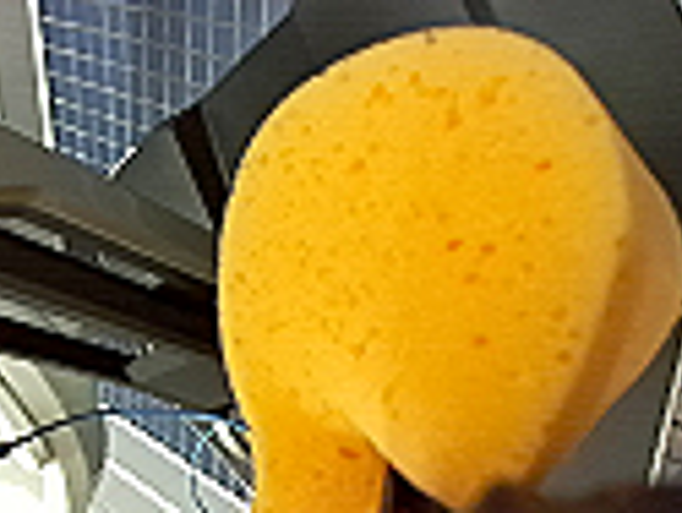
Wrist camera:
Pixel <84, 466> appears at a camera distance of 24.8 inches.
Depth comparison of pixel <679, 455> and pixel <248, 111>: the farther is pixel <679, 455>.
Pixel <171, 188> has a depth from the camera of 20.7 inches.
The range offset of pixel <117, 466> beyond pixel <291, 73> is 29.6 inches.
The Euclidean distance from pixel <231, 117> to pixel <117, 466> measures 42.4 inches.
